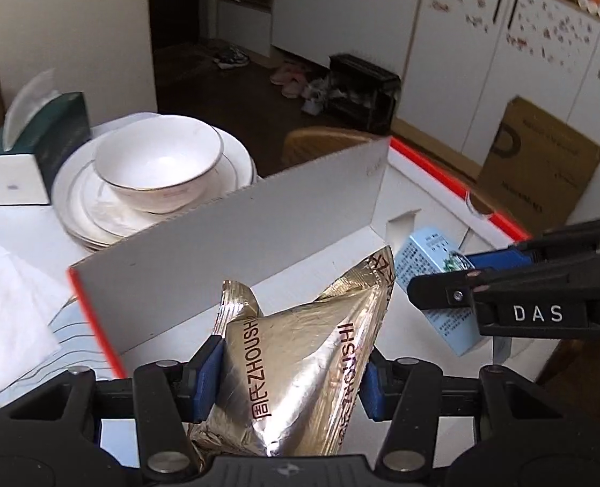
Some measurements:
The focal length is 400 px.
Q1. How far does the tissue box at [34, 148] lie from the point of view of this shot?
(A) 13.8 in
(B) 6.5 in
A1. (A) 13.8 in

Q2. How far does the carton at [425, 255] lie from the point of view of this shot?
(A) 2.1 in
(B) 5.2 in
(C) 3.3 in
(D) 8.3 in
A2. (D) 8.3 in

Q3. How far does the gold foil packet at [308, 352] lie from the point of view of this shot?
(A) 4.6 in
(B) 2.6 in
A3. (A) 4.6 in

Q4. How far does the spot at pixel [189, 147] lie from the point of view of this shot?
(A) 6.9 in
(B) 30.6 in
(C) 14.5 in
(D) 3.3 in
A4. (C) 14.5 in

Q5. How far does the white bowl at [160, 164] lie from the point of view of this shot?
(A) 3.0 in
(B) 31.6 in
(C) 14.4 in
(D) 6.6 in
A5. (C) 14.4 in

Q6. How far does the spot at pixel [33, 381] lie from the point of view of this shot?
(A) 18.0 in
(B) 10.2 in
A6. (B) 10.2 in

